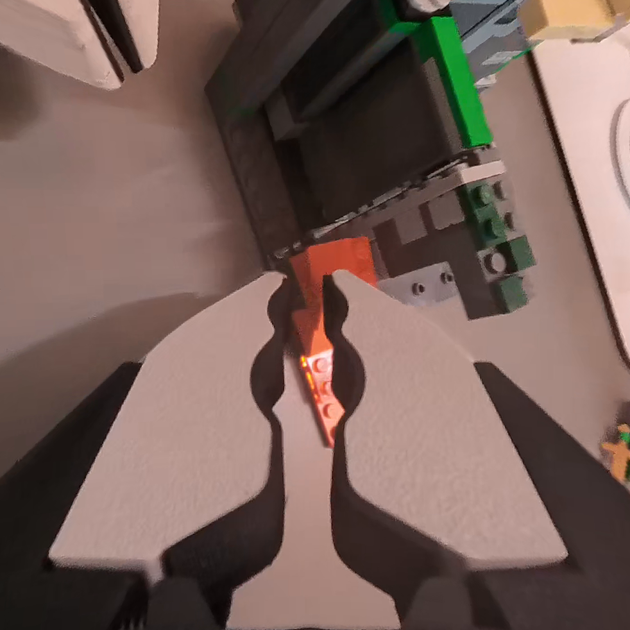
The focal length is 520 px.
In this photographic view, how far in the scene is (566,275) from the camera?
262 millimetres

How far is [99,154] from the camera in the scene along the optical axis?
5.94 inches

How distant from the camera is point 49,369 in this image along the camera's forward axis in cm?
13.7

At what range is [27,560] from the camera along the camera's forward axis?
0.206 feet

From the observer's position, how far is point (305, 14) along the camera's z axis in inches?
4.82

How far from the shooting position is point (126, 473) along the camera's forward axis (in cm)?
7.4

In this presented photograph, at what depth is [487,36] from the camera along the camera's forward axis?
0.16m

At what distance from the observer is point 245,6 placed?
16.5 centimetres

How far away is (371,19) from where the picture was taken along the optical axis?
124 millimetres
